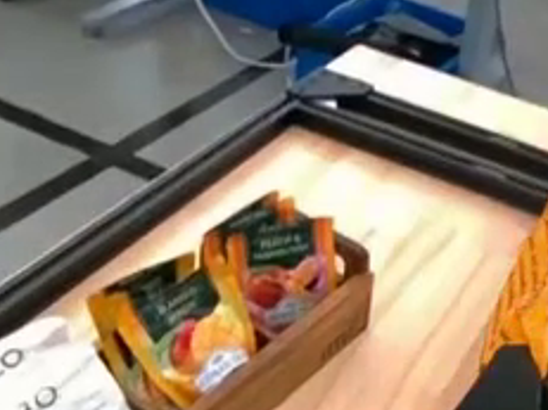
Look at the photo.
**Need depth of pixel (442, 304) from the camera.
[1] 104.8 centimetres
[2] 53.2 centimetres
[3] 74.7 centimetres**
[2] 53.2 centimetres

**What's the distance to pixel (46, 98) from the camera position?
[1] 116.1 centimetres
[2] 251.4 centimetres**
[2] 251.4 centimetres

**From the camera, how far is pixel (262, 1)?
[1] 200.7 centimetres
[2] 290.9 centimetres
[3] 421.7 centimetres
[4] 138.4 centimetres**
[2] 290.9 centimetres

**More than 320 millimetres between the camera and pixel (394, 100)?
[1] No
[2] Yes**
[2] Yes

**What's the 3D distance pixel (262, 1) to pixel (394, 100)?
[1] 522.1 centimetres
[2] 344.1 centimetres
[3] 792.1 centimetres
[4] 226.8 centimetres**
[4] 226.8 centimetres

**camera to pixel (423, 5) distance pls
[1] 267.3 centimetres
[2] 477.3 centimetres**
[1] 267.3 centimetres

